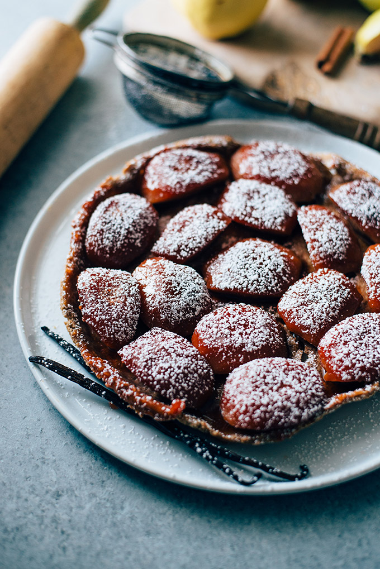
- Let me know the depth of the caramelized quince piece at pixel [271, 395]. Measure in centimeters.
- Approximately 40.2 centimetres
- How much distance separates the camera from the metal sieve at pixel [169, 77] in centimeters?
- Approximately 53.8 centimetres
- Which of the cinnamon stick or point [355, 487] is the shorter distance from the camera?
- Point [355, 487]
- Tell me the distance from the viewpoint to point [200, 108]. Measure in centimeters.
- Approximately 56.4 centimetres
- Give me the range from the camera to point [136, 397]. Measure in centimeters.
- Approximately 40.7 centimetres
- How much distance lies between the metal sieve at pixel [169, 77] and the cinnamon stick at pixel [335, 50], point to point in centimeters?
- Approximately 15.7 centimetres
